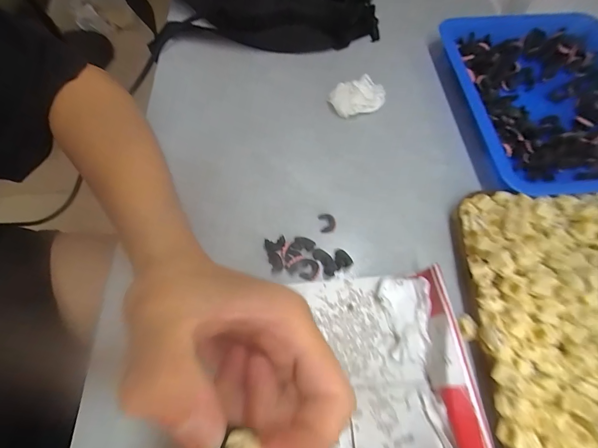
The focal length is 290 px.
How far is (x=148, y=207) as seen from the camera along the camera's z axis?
17.3 centimetres

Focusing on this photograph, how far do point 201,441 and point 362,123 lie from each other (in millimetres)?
267

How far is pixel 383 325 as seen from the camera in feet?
0.661

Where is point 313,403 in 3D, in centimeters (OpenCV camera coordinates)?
(0.5, 6.5, 10.4)

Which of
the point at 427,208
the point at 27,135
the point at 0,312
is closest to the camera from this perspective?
the point at 427,208

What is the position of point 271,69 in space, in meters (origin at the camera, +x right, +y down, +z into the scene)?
(-0.030, -0.172, 0.320)

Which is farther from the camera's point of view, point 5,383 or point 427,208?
point 5,383

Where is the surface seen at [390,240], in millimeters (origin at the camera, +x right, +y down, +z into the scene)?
(73, 13, 228)

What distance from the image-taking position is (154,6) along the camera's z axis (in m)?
0.379

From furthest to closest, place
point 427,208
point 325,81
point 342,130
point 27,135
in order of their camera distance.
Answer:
point 27,135
point 325,81
point 342,130
point 427,208

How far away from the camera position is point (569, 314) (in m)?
0.180

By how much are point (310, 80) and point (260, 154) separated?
4.59 inches

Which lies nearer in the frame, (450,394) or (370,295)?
(450,394)

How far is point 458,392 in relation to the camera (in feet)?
0.531

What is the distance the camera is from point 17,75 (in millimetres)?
334

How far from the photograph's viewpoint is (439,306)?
18.7 cm

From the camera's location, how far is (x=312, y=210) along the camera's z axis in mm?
239

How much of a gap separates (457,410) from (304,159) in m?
0.209

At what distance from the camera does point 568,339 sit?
178mm

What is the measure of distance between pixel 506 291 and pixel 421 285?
53mm

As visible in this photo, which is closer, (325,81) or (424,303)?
(424,303)

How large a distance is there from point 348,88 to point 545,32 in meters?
0.232

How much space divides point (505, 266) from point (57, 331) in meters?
0.606
